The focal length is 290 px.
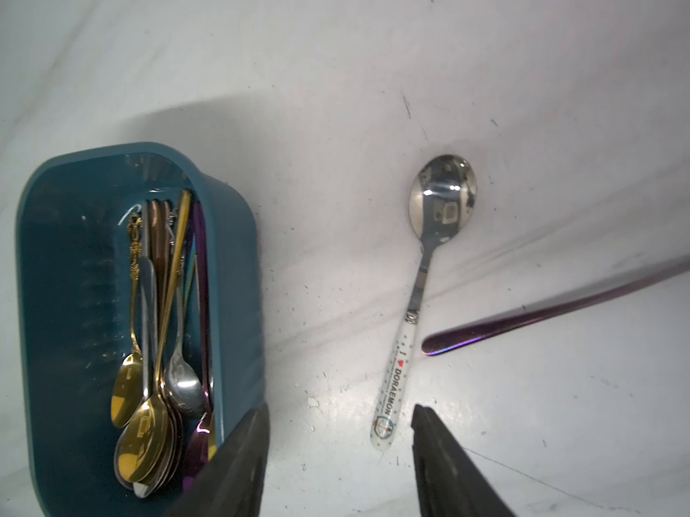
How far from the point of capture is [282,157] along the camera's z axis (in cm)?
20.6

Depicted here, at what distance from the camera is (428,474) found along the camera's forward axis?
82 mm

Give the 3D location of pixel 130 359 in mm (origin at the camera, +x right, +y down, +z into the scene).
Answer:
(-182, 80, 241)

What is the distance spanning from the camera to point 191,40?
22.3cm

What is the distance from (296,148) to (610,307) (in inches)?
8.18

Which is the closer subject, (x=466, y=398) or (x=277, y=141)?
(x=466, y=398)

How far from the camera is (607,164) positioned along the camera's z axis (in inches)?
6.22

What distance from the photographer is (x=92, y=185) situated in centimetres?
20.3

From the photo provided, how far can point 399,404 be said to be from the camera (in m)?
0.190

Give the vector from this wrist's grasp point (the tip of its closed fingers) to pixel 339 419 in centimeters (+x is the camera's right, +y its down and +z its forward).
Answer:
(-0.3, 5.6, 10.9)

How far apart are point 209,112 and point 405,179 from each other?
159 millimetres

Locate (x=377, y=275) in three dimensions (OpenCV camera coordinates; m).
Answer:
(0.021, 0.010, 0.193)

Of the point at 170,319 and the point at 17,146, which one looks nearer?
the point at 170,319

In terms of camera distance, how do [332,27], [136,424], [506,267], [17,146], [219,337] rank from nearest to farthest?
1. [219,337]
2. [506,267]
3. [332,27]
4. [136,424]
5. [17,146]

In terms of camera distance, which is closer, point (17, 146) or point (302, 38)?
point (302, 38)

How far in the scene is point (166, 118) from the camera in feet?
0.765

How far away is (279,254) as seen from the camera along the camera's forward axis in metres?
0.211

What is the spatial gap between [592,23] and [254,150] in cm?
21.0

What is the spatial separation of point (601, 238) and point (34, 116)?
1.551 feet

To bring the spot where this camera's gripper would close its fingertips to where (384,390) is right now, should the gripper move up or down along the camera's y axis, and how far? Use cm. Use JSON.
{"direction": "down", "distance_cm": 3.0}

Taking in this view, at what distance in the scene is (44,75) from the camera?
0.269m

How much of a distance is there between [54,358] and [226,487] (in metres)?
0.236

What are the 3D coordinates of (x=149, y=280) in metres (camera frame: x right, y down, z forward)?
(-0.157, 0.016, 0.229)

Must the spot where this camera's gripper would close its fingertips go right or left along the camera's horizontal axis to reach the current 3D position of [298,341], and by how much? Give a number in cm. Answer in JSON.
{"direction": "left", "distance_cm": 3.3}

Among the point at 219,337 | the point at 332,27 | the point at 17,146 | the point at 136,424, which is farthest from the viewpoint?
the point at 17,146

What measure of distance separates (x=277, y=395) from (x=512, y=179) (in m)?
0.208

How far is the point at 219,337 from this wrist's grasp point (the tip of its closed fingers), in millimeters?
87
